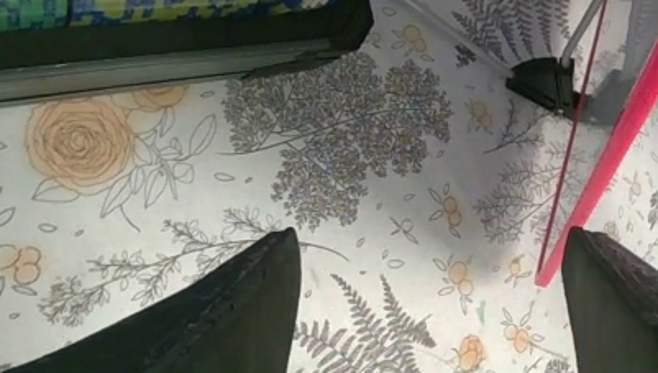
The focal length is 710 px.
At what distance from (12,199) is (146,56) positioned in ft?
0.252

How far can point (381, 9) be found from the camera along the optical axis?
0.375 metres

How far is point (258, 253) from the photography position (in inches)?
4.98

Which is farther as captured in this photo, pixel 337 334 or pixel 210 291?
pixel 337 334

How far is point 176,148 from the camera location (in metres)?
0.313

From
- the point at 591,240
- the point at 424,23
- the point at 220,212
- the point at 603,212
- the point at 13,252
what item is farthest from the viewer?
the point at 603,212

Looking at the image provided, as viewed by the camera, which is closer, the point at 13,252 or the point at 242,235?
the point at 13,252

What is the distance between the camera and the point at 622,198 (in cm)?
45.8

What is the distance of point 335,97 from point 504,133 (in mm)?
114

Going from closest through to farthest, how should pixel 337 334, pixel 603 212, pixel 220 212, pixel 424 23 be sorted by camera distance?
pixel 220 212 < pixel 337 334 < pixel 424 23 < pixel 603 212

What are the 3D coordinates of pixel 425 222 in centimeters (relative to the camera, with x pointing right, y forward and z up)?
(5.2, 37.3, -1.9)

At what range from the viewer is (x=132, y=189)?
303 millimetres

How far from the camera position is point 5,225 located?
0.918ft

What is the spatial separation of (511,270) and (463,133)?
0.275 ft

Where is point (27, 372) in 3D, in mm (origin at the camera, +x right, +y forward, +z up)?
(-32, 82, -20)

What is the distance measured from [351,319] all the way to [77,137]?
0.146 m

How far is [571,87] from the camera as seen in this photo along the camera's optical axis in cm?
42.2

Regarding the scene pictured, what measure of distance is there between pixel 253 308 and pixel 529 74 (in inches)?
13.38

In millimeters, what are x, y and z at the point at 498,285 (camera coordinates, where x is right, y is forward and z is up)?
(96, 394, -56)

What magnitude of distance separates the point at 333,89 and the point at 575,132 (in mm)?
173

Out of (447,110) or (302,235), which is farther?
(447,110)

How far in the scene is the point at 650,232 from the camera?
470mm

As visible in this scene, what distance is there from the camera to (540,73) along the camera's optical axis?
0.414m
